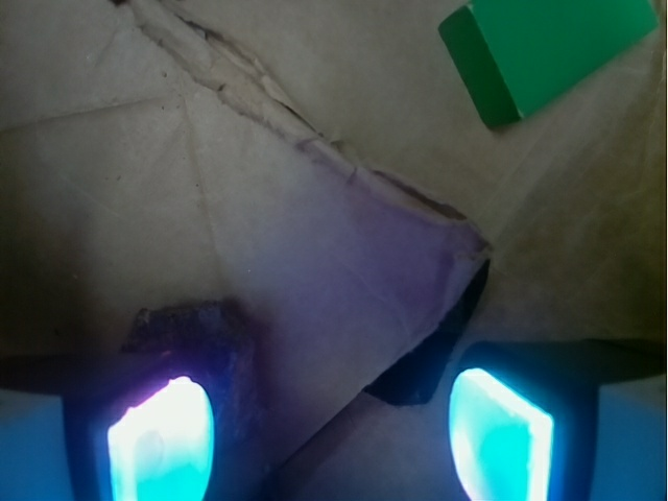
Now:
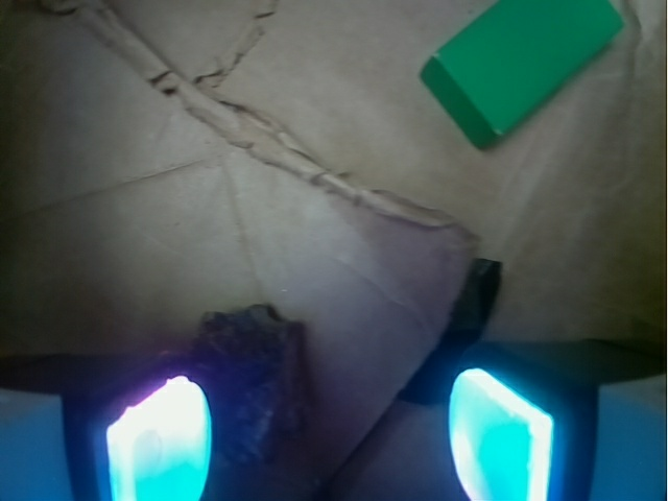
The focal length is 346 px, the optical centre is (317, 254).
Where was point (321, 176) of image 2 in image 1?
[311, 143]
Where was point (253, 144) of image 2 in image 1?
[225, 86]
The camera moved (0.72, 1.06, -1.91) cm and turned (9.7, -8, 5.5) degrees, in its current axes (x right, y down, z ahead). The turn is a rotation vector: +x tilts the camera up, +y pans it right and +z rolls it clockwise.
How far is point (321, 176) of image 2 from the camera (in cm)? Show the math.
Same point in image 1: (311, 143)
Lens distortion: small
Without the rotation = (311, 143) rotated by (-9.7, 8, -5.5) degrees = (351, 203)
Shift in x = 351 - 321 = 30 px
Pixels from centre = 351 - 317 = 34 px
Depth = (focal length * move right - pixels from centre * move ahead) / shift = (346 * 0.72 - 34 * (-1.91)) / 30 = (249.12 - (-64.94)) / 30 = 314.06 / 30 = 10.5 cm
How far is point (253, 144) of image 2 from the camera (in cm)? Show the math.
Same point in image 1: (225, 86)
Lens distortion: small
Without the rotation = (225, 86) rotated by (-9.7, 8, -5.5) degrees = (268, 163)
Shift in y = 163 - 144 = 19 px
Pixels from centre = 163 - 254 = -91 px
Depth = (focal length * move down - pixels from centre * move ahead) / shift = (346 * 1.06 - (-91) * (-1.91)) / 19 = (366.76 - 173.81) / 19 = 192.95 / 19 = 10.2 cm
